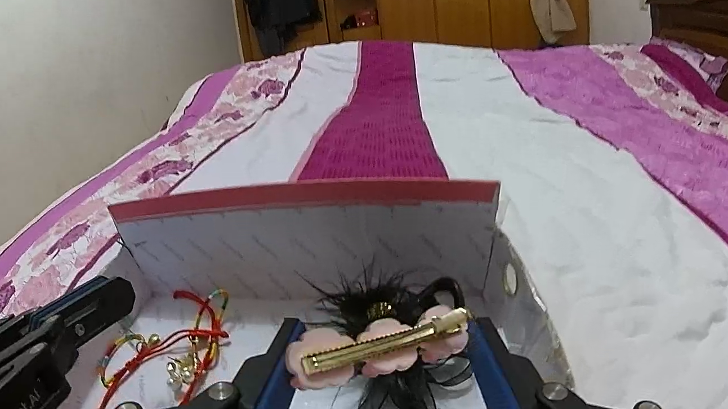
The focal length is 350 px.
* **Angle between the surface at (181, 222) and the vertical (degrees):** 3
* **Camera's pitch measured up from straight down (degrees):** 62
